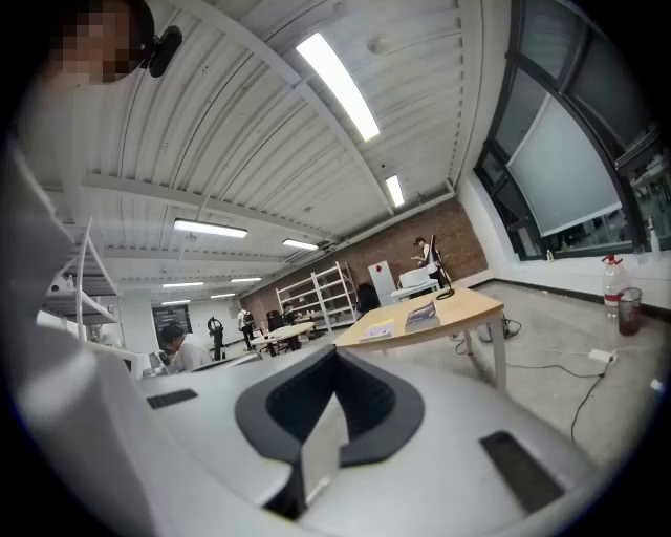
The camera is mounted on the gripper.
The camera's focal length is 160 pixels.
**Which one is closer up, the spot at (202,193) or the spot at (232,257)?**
That would be the spot at (202,193).

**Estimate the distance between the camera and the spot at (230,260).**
Close to 3.84 metres.

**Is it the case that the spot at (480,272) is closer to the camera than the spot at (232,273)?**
yes

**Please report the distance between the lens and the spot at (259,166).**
It's about 1.75 metres away.

